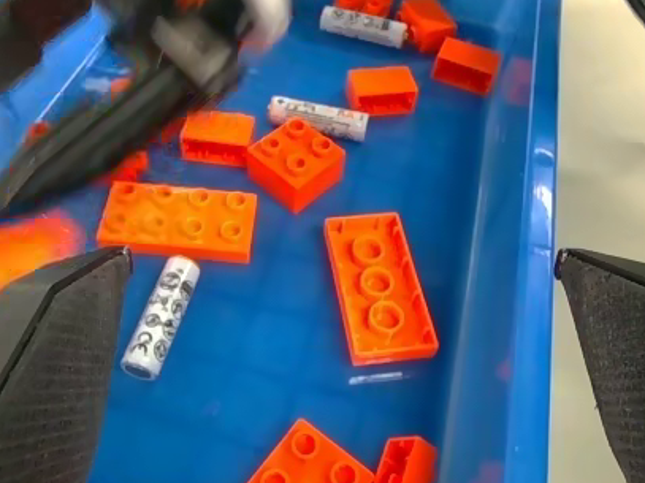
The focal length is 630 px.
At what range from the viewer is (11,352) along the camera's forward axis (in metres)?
0.06

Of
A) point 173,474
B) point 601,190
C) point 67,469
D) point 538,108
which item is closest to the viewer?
point 67,469

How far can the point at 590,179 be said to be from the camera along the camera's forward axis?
29.5cm

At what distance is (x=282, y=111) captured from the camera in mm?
279

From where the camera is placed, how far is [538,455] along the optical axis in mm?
155

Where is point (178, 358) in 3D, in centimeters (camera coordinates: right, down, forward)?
(-5.2, 4.2, 22.0)

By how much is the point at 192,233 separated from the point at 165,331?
0.135 feet

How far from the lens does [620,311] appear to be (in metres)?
0.09

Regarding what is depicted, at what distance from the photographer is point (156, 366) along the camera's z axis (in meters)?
0.21

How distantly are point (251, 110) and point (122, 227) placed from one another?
0.09 metres

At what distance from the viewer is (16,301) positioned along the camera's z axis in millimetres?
72

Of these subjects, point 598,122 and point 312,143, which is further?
point 598,122

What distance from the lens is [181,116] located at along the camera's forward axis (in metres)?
0.18

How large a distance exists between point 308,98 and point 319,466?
0.18 meters

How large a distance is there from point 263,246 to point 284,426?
73 mm

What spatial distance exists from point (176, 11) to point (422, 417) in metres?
0.15

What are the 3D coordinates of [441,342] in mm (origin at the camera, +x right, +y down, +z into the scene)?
(43, 37, 229)

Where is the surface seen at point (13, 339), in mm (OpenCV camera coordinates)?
(-34, 11, 65)

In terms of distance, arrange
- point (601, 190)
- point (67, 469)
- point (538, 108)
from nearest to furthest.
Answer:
1. point (67, 469)
2. point (538, 108)
3. point (601, 190)

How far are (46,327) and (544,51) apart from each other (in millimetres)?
241

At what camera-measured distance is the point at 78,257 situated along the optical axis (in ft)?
0.29

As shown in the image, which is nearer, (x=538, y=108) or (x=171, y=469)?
(x=171, y=469)

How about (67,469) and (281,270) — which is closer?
(67,469)
